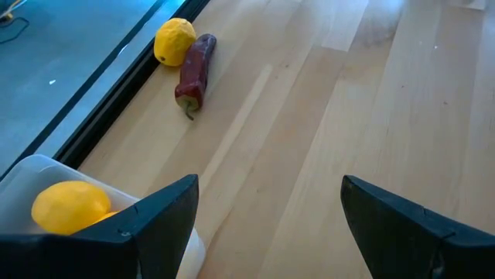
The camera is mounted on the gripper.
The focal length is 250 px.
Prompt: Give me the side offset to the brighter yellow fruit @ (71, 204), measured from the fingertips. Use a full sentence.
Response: To be in line with the brighter yellow fruit @ (71, 204), the fingertips should slide 16.7 centimeters left.

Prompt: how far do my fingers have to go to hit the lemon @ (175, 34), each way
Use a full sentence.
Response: The three-part move needed to put the fingertips on the lemon @ (175, 34) is 10.6 centimeters left, 7.6 centimeters up and 25.0 centimeters forward.

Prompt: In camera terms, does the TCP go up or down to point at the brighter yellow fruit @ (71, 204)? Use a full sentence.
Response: As shown by the wrist cam, the gripper reaches the brighter yellow fruit @ (71, 204) in aim by moving down.

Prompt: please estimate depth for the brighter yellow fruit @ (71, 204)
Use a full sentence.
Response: Seen from the camera, the brighter yellow fruit @ (71, 204) lies at a depth of 21.8 centimeters.

